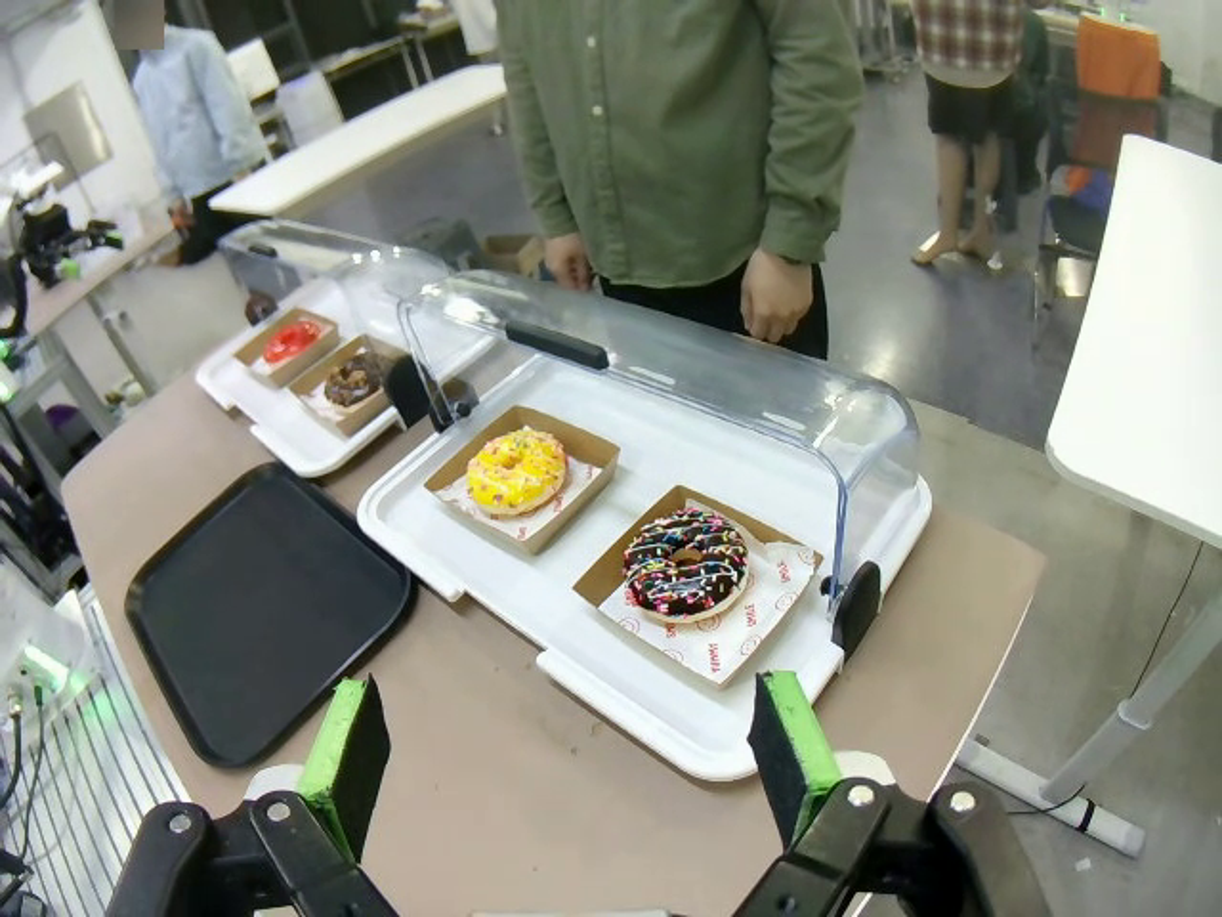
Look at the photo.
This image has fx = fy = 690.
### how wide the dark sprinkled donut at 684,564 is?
Around 3.7 inches

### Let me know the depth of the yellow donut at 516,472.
Around 24.1 inches

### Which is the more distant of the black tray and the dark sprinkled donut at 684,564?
The black tray

